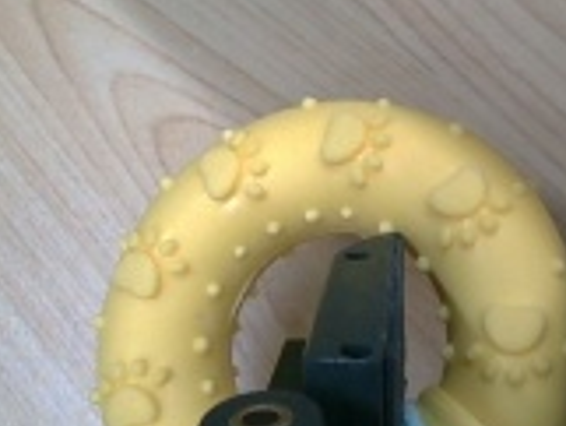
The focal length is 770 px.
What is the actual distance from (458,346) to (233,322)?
0.116ft

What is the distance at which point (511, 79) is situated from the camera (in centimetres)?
14.3

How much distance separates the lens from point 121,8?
17.5cm

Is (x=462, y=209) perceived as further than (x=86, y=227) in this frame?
No

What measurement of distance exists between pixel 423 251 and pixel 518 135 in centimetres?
5.0

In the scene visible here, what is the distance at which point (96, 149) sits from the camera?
0.545 ft

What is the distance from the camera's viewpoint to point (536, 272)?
3.60 inches

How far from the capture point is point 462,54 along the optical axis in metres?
0.15

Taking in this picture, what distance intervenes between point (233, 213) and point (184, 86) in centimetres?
6.6

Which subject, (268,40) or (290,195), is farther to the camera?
(268,40)

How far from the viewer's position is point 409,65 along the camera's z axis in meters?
0.15

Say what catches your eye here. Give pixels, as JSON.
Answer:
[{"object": "yellow rubber ring toy", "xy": [219, 223]}]

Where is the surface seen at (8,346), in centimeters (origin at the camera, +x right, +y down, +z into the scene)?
(-5.2, 2.6, 15.8)

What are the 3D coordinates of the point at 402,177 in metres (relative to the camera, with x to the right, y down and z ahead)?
(0.016, -0.005, 0.098)

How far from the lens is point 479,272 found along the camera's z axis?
93 millimetres

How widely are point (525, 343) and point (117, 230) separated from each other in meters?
0.09

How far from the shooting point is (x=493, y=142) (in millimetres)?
140

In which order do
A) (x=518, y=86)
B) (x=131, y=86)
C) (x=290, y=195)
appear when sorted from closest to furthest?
(x=290, y=195), (x=518, y=86), (x=131, y=86)
